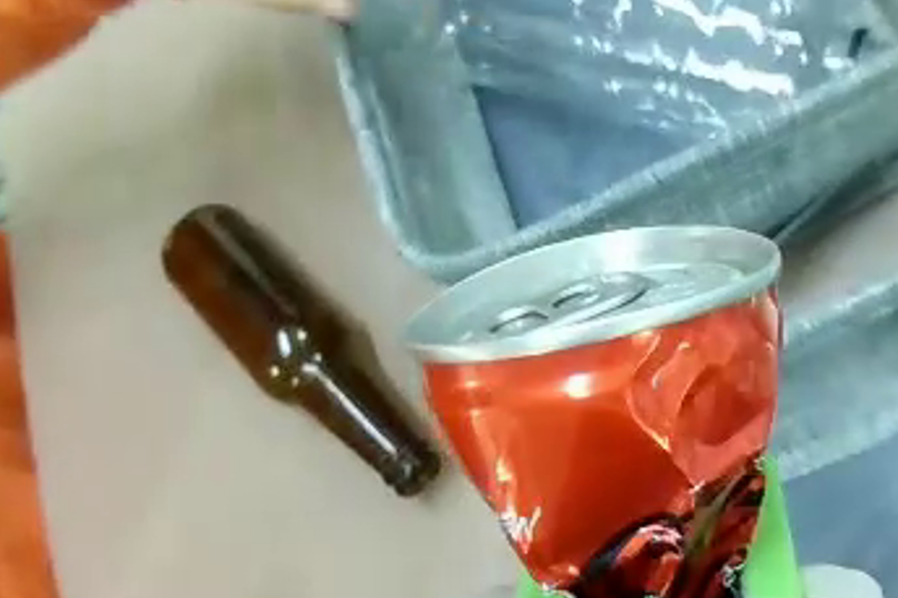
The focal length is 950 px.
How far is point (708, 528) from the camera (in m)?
0.112
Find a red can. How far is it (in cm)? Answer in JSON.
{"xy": [599, 369], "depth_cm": 10.6}
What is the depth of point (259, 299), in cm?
44.7
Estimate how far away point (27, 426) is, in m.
0.582
